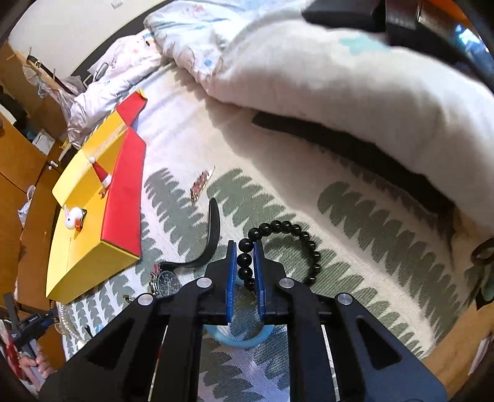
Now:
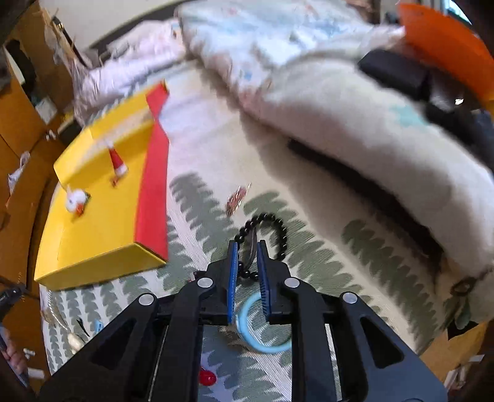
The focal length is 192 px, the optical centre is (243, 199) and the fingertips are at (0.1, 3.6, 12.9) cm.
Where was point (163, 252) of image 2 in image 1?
[136, 248]
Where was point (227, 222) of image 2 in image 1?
[191, 209]
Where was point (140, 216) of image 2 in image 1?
[107, 215]
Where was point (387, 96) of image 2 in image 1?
[336, 33]
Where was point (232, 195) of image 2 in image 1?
[195, 181]
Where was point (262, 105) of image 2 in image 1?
[219, 84]
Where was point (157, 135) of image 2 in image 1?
[129, 140]
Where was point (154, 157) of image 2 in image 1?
[124, 161]
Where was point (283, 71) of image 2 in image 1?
[234, 46]
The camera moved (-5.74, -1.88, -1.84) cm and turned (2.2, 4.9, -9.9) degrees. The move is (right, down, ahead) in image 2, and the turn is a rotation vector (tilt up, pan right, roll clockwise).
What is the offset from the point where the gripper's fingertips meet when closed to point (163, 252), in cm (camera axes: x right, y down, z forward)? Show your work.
In image 1: (136, 248)
Lens distortion: too large to triangulate
Depth by eye ≈ 18.6 cm
Right of the camera ≈ -8.6 cm
Down from the camera ≈ 5.7 cm
Offset = (right, down, depth) - fingertips = (-8.6, 5.7, 18.6) - (0.1, 3.6, 12.9) = (-8.7, 2.1, 5.7) cm
Between the fingers? no
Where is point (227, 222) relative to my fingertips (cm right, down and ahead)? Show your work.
In image 1: (191, 209)
Lens distortion: small
Without the rotation = (191, 209) rotated by (-2.2, -4.9, 9.9) degrees = (171, 206)
Shift in x = 171 - 227 = -56 px
Pixels from centre = 171 - 243 = -72 px
Depth = (focal length · move right - pixels from centre · move ahead) / shift = (192 · (-5.74) - (-72) · (-1.84)) / (-56) = (-1102.08 - 132.48) / (-56) = -1234.56 / (-56) = 22.0 cm
Right of the camera = (x - centre x) · depth / focal length = (227 - 243) · 22.0 / 192 = -1.8 cm
Down from the camera = (y - centre y) · depth / focal length = (222 - 199) · 22.0 / 192 = 2.6 cm
Offset = (right, down, depth) - fingertips = (-1.8, 2.6, 22.0) - (0.1, 3.6, 12.9) = (-1.9, -1.0, 9.1) cm
Between the fingers? no
